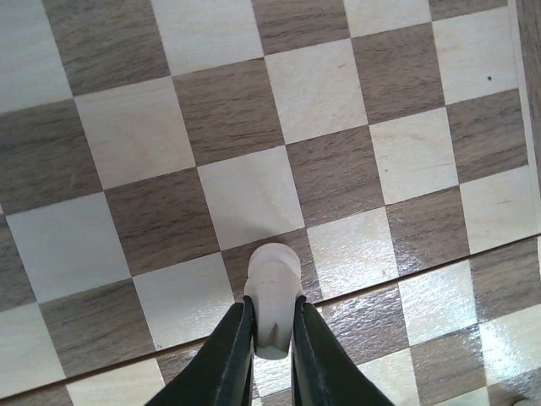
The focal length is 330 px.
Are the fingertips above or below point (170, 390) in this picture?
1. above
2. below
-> 1. above
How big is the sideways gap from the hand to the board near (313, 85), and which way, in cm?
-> Right 1.3 cm
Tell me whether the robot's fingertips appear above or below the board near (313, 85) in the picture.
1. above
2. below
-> 2. below
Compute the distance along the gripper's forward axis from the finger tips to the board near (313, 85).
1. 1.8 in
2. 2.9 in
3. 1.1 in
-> 1. 1.8 in
